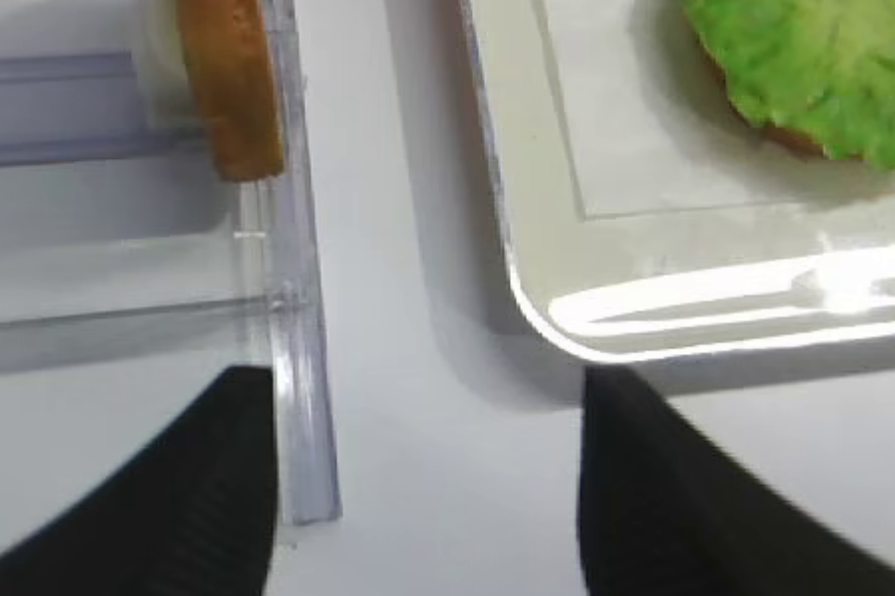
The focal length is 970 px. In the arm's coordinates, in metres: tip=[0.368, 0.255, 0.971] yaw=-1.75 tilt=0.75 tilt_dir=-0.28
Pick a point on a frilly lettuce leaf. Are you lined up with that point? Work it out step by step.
Frilly lettuce leaf: pixel (856, 20)
Spot straight below the gripper: (371, 520)
Error right in the picture ≈ 0.160 m
Error up in the picture ≈ 0.160 m
Picture right, in the arm's axes = (cos(yaw), sin(yaw)) = (cos(-1.75), sin(-1.75)) = (-0.178, -0.984)
Picture up, in the arm's axes = (-sin(yaw), cos(yaw)) = (0.984, -0.178)
Move = error right * picture right + error up * picture up = 0.160 * (-0.178, -0.984) + 0.160 * (0.984, -0.178) = (0.129, -0.186) m
New position = tip + move = (0.368, 0.255) + (0.129, -0.186) = (0.497, 0.069) m
Length of the move = sqrt(0.129^2 + (-0.186)^2) = 0.226 m
Lined up (within 0.02 m)? 0.226 >= 0.02, so no
